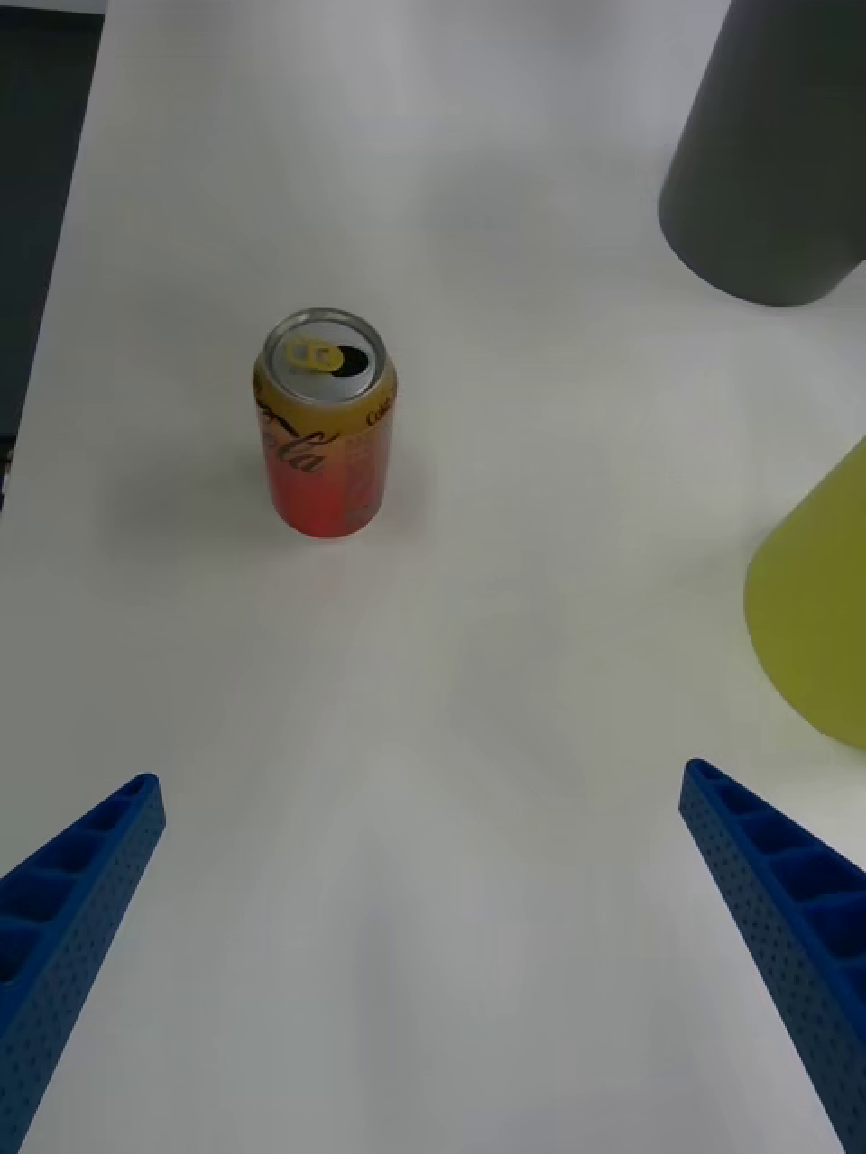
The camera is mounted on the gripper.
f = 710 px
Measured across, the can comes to 58 mm.
